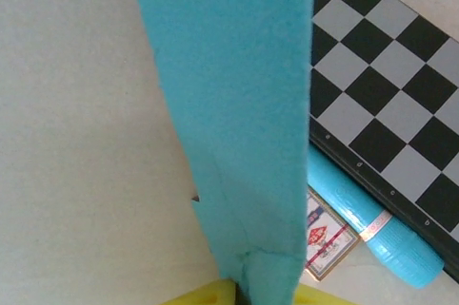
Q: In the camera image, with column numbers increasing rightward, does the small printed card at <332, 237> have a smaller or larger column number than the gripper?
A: Larger
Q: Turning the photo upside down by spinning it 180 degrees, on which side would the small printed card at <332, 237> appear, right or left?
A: Left
